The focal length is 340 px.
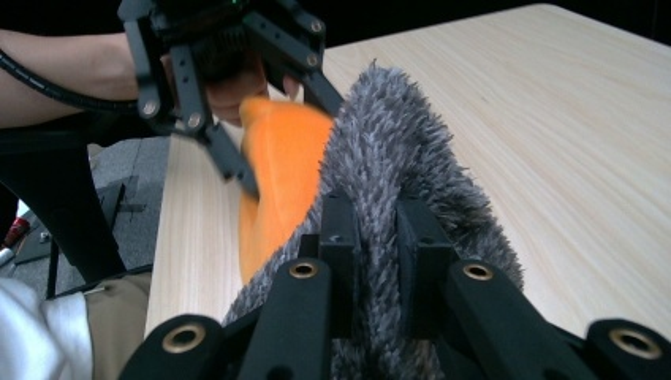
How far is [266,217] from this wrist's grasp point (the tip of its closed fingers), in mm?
38

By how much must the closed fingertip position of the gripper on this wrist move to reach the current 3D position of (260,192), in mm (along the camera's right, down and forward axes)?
(-39, -8, 26)

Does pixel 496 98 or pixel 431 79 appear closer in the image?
pixel 496 98

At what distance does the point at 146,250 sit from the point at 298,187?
3.958ft

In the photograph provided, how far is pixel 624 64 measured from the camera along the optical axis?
1.313 feet

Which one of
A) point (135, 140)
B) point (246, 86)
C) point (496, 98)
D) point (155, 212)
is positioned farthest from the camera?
point (135, 140)

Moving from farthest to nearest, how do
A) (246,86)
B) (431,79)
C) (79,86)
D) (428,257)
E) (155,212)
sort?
(155,212) > (431,79) > (79,86) > (246,86) > (428,257)

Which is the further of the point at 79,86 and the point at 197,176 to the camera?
the point at 197,176

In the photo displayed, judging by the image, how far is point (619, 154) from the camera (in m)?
0.292

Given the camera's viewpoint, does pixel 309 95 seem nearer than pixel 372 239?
No

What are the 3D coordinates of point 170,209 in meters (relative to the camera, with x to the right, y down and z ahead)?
(-0.145, 0.016, 0.301)

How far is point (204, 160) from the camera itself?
0.348 metres

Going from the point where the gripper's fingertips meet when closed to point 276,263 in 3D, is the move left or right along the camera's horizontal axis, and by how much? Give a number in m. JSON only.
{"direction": "left", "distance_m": 0.025}

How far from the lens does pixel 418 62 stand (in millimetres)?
454

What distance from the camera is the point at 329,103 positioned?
17.1 cm

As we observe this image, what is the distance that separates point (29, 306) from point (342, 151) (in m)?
0.360

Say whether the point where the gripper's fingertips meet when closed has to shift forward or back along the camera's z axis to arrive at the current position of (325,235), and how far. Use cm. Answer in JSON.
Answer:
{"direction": "back", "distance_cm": 3.7}

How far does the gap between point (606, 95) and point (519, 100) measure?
0.284 ft

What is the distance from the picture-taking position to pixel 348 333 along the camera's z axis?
0.075 m

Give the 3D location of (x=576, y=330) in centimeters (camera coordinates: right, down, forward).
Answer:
(13.8, 7.9, 19.4)

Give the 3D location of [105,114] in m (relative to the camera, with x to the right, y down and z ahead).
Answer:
(-0.236, -0.079, 0.351)

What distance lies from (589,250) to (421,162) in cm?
20.7

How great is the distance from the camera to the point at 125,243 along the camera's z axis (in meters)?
1.179

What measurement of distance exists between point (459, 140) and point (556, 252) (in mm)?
137

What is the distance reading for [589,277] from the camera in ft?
0.708

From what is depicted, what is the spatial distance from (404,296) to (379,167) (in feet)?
0.105

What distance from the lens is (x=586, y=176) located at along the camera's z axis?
0.913 feet
